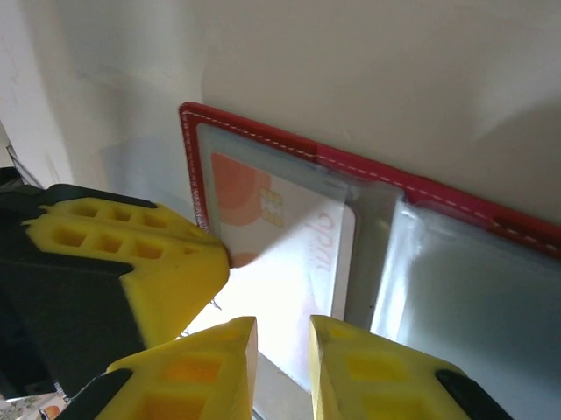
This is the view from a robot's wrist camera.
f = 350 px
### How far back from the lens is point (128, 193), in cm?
Approximately 21.3 cm

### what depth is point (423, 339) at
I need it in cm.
Approximately 8.5 cm

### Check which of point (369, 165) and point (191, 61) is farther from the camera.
Point (191, 61)

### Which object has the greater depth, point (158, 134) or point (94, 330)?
Point (158, 134)

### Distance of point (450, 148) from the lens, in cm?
Approximately 6.6 cm

